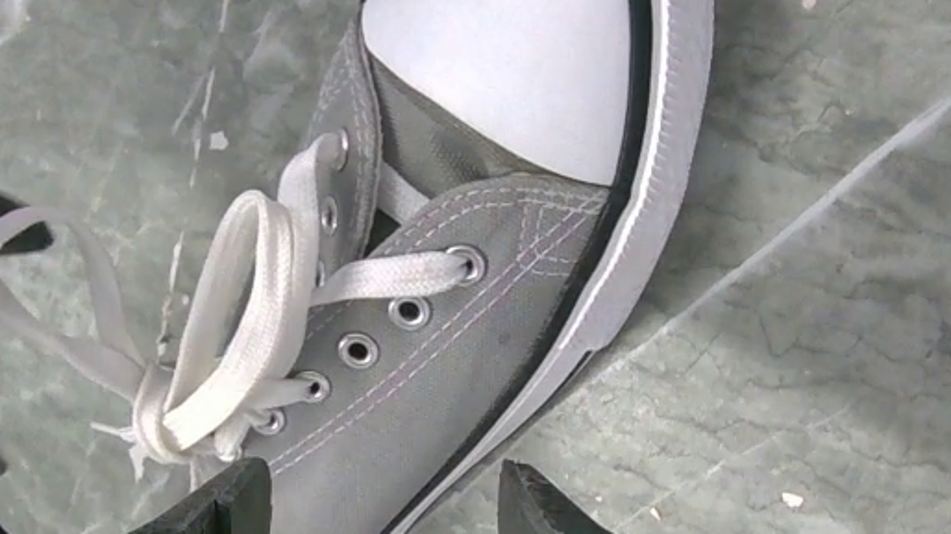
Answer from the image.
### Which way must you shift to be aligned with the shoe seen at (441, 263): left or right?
right

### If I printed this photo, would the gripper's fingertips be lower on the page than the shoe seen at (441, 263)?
yes

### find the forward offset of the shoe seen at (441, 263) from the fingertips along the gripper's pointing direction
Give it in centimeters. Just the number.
4.5

